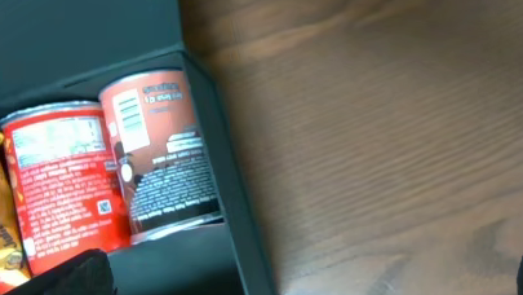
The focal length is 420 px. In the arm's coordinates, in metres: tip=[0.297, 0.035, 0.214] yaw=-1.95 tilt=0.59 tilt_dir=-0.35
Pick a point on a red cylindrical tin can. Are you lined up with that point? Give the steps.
Red cylindrical tin can: at (72, 219)
Spot straight below the gripper: (316, 221)
Error right in the image ≈ -0.147 m
Error up in the image ≈ 0.004 m
Image right, in the arm's axes = (cos(yaw), sin(yaw)) = (cos(-1.95), sin(-1.95)) = (-0.370, -0.929)
Image up, in the arm's axes = (-sin(yaw), cos(yaw)) = (0.929, -0.370)
Move = error right · image right + error up · image up = -0.147 · (-0.370, -0.929) + 0.004 · (0.929, -0.370) = (0.058, 0.135) m
Goal = tip + move = (0.297, 0.035) + (0.058, 0.135) = (0.355, 0.170) m
Distance to move = √(0.058² + 0.135²) = 0.147 m
Lined up (within 0.02 m)? 0.147 ≥ 0.02, so no
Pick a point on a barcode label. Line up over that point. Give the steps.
Barcode label: at (127, 100)
Spot straight below the gripper: (316, 221)
Error right in the image ≈ -0.117 m
Error up in the image ≈ 0.077 m
Image right, in the arm's axes = (cos(yaw), sin(yaw)) = (cos(-1.95), sin(-1.95)) = (-0.370, -0.929)
Image up, in the arm's axes = (-sin(yaw), cos(yaw)) = (0.929, -0.370)
Move = error right · image right + error up · image up = -0.117 · (-0.370, -0.929) + 0.077 · (0.929, -0.370) = (0.115, 0.080) m
Goal = tip + move = (0.297, 0.035) + (0.115, 0.080) = (0.412, 0.115) m
Distance to move = √(0.115² + 0.080²) = 0.140 m
Lined up before the move (within 0.02 m)? 0.140 ≥ 0.02, so no
